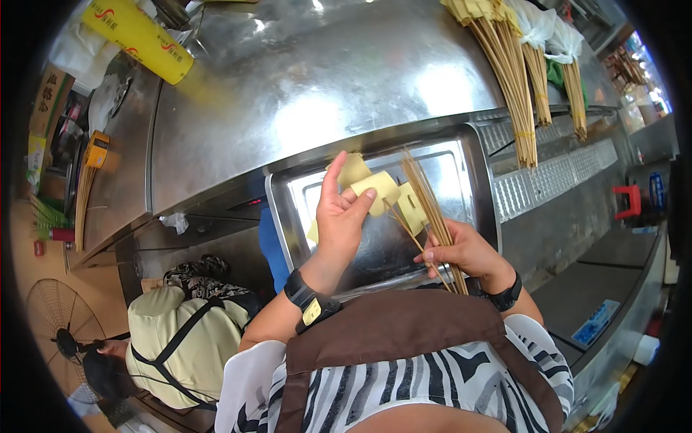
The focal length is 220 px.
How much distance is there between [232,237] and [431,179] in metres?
1.062

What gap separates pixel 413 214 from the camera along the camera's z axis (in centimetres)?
37.2

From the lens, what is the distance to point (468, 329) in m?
0.187

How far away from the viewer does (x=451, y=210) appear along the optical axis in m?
0.386

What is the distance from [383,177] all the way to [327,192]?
0.261 ft

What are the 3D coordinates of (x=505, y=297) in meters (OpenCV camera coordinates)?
(0.244, 0.136, 0.260)

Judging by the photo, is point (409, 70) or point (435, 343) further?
point (409, 70)

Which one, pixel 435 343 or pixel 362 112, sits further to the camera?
pixel 362 112

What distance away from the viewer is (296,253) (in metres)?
0.383

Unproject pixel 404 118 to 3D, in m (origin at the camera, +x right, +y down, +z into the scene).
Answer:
(0.080, -0.128, 0.288)

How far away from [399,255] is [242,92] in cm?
41.3

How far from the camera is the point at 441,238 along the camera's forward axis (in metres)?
0.296

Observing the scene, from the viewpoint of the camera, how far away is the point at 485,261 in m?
0.256

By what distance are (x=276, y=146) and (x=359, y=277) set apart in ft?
0.901

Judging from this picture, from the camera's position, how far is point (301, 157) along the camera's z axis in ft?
1.310

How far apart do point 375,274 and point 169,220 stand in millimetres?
483

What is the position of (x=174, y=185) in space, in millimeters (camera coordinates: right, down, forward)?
(-337, -47, 332)

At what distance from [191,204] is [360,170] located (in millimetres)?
366

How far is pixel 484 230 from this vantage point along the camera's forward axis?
0.368m

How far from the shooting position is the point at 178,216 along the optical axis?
1.352 ft
